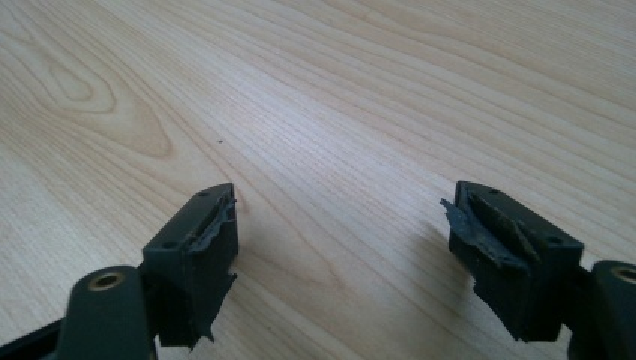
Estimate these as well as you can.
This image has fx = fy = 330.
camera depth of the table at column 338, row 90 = 5 in
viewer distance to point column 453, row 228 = 3 in
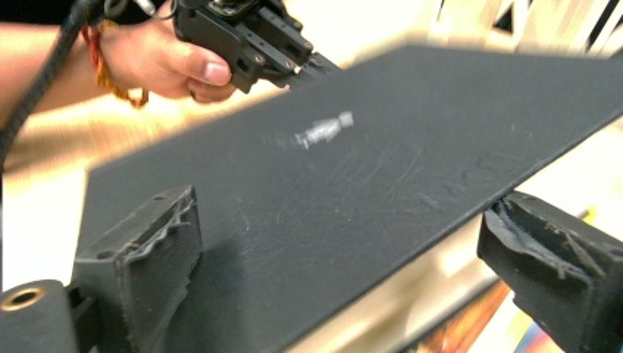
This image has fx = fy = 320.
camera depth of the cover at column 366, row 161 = 4 in
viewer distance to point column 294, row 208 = 4 in
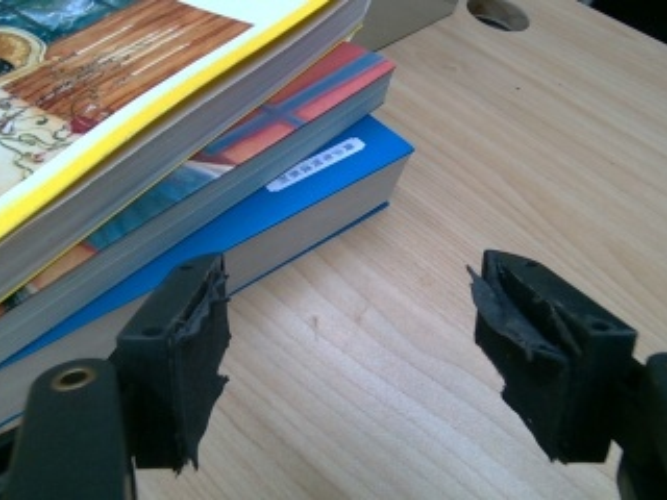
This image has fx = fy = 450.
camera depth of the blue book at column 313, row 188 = 7 in
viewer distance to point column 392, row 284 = 8 in
